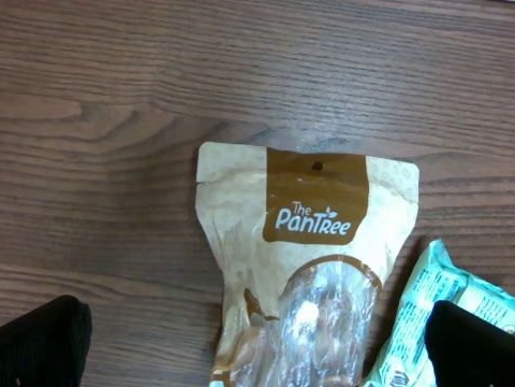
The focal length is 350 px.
Going by the photo, to move the tan packet @ (308, 215) to where the teal packet @ (439, 281) is, would you go right or left?
Answer:
right
As seen in the frame, should the teal packet @ (439, 281) be carried up or down to reach the tan packet @ (308, 215)?
Answer:
up
Moving the gripper 80 millimeters ahead, are its fingertips carried past the teal packet @ (439, 281)? True or false?
Answer:
false
do the fingertips undershoot the tan packet @ (308, 215) when the gripper goes 200 millimeters forward? True or false?
Answer:
false
